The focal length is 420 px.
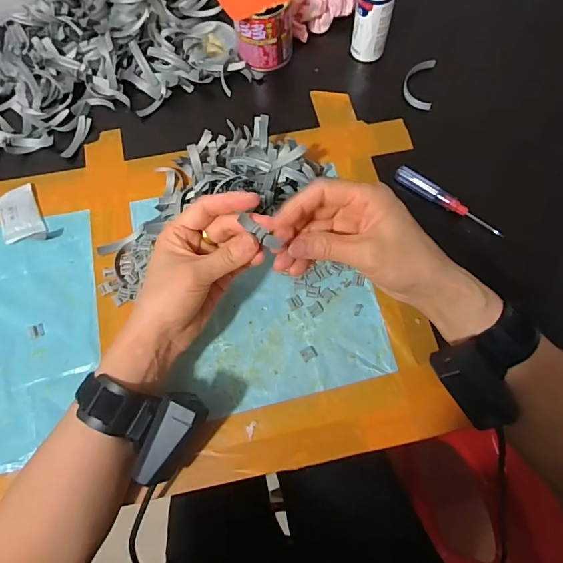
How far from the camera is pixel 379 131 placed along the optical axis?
475mm

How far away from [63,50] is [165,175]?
221 millimetres

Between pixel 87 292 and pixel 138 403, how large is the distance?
14.7 centimetres

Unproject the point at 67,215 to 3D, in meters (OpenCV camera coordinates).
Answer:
(-0.227, -0.070, 0.448)

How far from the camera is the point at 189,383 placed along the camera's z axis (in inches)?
14.90

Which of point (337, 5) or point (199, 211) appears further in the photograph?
point (337, 5)

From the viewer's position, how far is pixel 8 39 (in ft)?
1.75

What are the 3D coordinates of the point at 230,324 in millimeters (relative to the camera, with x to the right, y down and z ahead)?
(-48, 41, 399)

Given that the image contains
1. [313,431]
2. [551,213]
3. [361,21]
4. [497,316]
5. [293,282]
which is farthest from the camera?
[551,213]

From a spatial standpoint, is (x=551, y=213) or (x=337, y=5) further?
(x=551, y=213)

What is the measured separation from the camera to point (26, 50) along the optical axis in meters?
0.52

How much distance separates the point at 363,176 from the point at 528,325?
22.3cm

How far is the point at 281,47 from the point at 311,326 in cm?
32.5

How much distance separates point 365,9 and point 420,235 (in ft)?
0.98

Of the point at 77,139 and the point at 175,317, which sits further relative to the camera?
the point at 77,139

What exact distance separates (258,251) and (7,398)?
27.1 cm

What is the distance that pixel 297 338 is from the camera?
0.39 m

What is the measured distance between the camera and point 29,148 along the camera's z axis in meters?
0.48

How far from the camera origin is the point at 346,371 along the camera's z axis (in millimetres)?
381

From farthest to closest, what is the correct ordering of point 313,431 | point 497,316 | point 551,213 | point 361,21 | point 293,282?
point 551,213 → point 361,21 → point 293,282 → point 313,431 → point 497,316

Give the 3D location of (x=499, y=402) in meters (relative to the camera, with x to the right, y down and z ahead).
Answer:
(0.159, 0.088, 0.309)

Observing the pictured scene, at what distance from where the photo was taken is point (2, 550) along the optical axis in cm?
28.9

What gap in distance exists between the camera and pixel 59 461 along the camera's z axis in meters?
0.31
